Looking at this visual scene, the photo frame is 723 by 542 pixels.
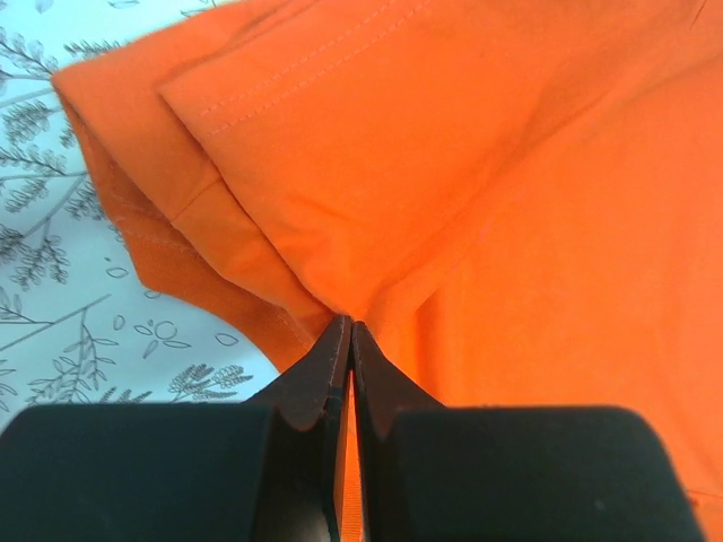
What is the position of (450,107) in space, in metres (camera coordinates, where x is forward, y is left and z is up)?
(0.165, -0.036, 0.062)

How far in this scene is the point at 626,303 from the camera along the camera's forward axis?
21.1 centimetres

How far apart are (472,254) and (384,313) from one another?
0.05 metres

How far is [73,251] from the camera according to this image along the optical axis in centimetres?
16.3

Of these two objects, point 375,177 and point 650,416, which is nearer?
point 375,177

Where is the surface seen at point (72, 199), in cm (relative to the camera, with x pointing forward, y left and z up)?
(15.8, 10.1, 2.7)

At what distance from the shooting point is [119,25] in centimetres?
14.6

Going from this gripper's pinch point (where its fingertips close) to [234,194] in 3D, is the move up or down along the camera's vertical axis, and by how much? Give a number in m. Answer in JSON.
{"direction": "up", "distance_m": 0.045}

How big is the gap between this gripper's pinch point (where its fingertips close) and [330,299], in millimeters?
14

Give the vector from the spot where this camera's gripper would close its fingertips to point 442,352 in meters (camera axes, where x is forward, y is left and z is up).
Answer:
(0.038, -0.039, -0.015)

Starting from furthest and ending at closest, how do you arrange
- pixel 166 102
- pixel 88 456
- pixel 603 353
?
pixel 603 353 > pixel 166 102 > pixel 88 456

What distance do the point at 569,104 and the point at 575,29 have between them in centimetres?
2.7

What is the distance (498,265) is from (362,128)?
0.278ft

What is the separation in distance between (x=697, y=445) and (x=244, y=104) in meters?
0.29

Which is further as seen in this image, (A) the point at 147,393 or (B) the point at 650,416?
(B) the point at 650,416

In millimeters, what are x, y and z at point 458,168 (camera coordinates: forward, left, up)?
(171, -41, 41)

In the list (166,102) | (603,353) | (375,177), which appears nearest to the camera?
(166,102)

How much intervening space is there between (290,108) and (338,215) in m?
0.04

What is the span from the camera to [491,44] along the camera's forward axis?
0.16 metres

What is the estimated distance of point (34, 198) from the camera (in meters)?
0.16

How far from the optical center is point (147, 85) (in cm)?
13.9

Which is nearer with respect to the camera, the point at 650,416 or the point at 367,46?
the point at 367,46

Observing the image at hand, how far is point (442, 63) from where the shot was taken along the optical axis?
161 millimetres

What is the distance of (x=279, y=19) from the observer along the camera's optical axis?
147 millimetres

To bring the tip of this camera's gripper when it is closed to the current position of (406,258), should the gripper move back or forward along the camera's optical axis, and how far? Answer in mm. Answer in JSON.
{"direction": "forward", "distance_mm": 22}

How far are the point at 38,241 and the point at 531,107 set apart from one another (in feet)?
0.63

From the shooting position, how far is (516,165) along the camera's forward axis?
0.585 feet
